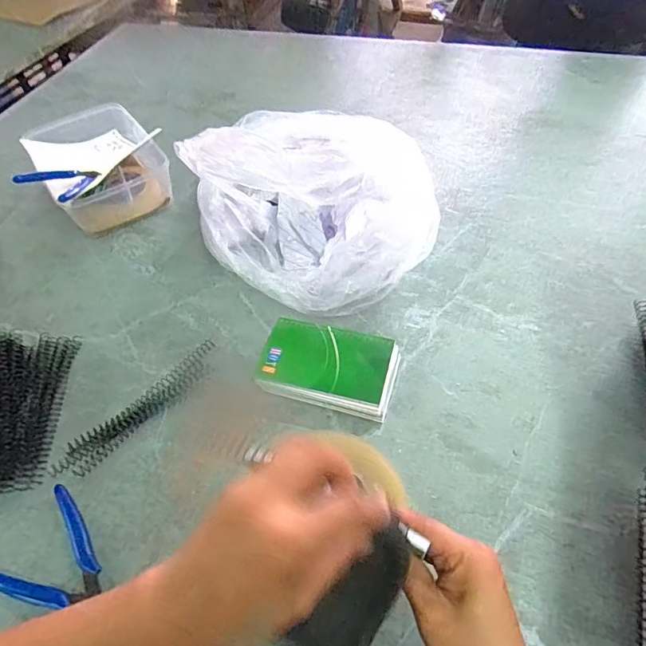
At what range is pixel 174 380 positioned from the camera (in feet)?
1.641

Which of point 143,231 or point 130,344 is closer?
point 130,344

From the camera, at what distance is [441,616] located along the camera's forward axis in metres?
0.260

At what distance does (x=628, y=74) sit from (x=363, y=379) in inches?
34.78

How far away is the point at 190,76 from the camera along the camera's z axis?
1.055 metres

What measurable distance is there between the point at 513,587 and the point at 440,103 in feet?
2.584

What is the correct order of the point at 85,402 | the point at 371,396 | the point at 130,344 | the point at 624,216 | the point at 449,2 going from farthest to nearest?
the point at 449,2 > the point at 624,216 > the point at 130,344 > the point at 85,402 > the point at 371,396

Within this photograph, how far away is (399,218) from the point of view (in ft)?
1.584

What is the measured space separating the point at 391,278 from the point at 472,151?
0.369 m

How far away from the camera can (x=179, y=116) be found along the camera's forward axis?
0.884m

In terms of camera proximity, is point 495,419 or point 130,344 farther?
point 130,344

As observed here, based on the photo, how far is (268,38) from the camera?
1067 mm

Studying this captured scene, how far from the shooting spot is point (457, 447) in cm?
43.7

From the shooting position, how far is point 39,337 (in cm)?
53.9

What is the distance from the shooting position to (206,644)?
0.678 feet

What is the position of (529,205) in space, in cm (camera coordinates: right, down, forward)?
(29.4, -16.7, 65.8)

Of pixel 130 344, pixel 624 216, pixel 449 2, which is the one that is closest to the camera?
pixel 130 344

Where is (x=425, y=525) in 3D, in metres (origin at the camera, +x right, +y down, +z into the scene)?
(0.062, 0.123, 0.281)

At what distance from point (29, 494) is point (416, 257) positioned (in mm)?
445

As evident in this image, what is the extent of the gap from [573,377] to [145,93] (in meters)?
1.037

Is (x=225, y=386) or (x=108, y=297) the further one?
(x=108, y=297)

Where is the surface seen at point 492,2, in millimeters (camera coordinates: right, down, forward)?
(735, -1389, 2008)

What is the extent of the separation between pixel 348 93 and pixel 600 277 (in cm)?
59.8
